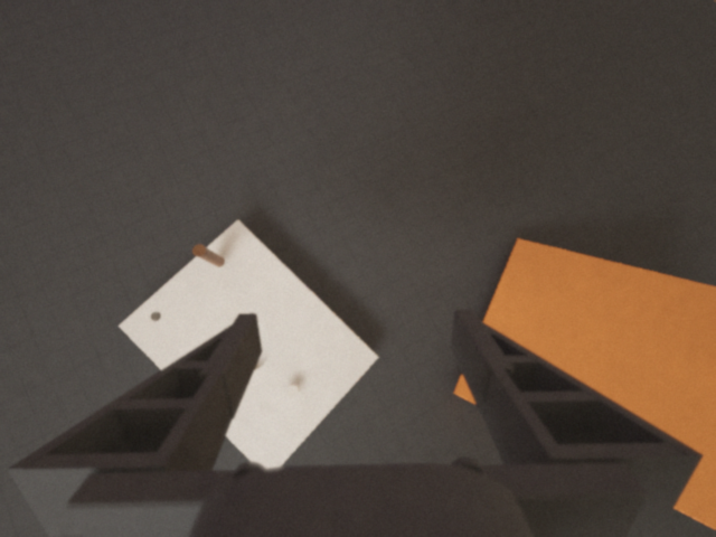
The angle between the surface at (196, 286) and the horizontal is 0 deg.
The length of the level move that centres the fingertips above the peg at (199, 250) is 8.1 centimetres.
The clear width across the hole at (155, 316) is 0.6 centimetres.
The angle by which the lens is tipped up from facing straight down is 11 deg.
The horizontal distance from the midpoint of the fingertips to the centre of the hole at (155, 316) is 10.3 centimetres.
